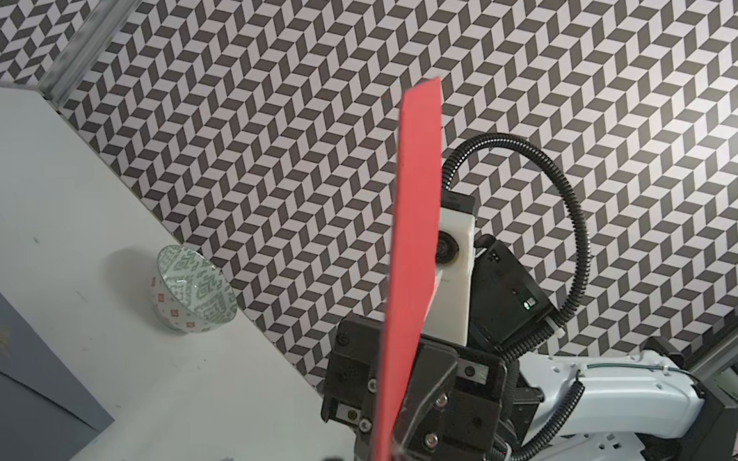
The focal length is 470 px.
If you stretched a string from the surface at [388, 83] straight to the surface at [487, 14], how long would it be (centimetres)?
17.1
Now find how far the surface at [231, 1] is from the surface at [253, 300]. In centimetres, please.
45.8
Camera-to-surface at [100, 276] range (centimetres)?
53.5
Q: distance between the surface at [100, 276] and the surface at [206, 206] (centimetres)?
25.1
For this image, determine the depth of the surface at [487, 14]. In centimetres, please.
68.6
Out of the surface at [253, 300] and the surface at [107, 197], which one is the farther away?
surface at [253, 300]
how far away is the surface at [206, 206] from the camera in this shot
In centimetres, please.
76.6
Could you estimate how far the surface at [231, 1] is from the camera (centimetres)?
69.4
